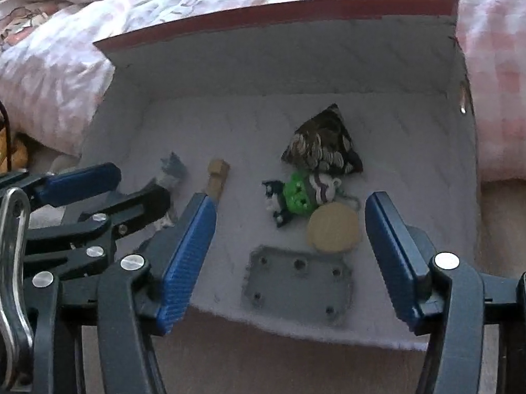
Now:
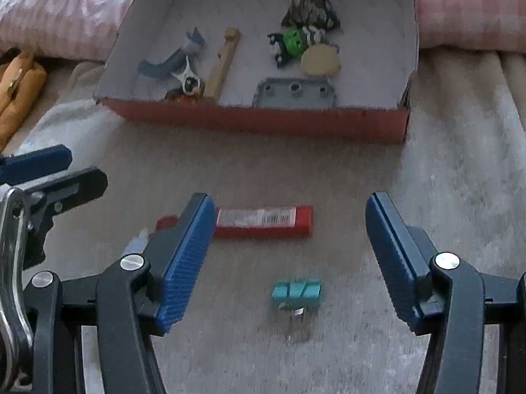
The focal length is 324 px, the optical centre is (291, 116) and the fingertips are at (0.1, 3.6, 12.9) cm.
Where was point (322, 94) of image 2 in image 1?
[335, 278]
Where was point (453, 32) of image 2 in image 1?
[512, 168]
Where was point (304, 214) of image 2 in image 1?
out of view
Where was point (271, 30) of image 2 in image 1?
[268, 174]
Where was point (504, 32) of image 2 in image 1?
out of view
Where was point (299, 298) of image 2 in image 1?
out of view
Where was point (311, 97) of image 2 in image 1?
[321, 280]
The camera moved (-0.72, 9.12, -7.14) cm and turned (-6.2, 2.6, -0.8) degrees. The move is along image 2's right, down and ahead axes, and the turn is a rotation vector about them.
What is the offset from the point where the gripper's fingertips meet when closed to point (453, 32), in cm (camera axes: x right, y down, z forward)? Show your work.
Same point in image 1: (512, 168)
Lens distortion: too large to triangulate
Depth by eye ~ 25.5 cm
Right of the camera ~ 14.4 cm
Down from the camera ~ -7.5 cm
Offset = (right, down, depth) - fingertips = (14.4, -7.5, 25.5) - (0.1, 3.6, 12.9) = (14.3, -11.1, 12.6) cm
Would the fingertips close on that exact spot? no
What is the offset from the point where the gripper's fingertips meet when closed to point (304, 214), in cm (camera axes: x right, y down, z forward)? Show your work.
Same point in image 1: out of view, so can't triangulate
Depth by eye ~ 18.6 cm
Right of the camera ~ 0.8 cm
Down from the camera ~ 5.9 cm
Offset = (right, down, depth) - fingertips = (0.8, 5.9, 18.6) - (0.1, 3.6, 12.9) = (0.7, 2.3, 5.7) cm
Would the fingertips close on that exact spot? no
